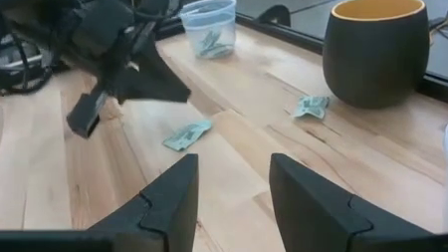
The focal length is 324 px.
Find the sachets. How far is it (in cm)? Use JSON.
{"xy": [187, 134], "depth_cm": 38.9}
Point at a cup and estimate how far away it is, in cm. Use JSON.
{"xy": [376, 48], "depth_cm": 31.1}
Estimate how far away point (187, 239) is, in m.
0.082
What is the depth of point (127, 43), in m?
0.332
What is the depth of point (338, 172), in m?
0.293
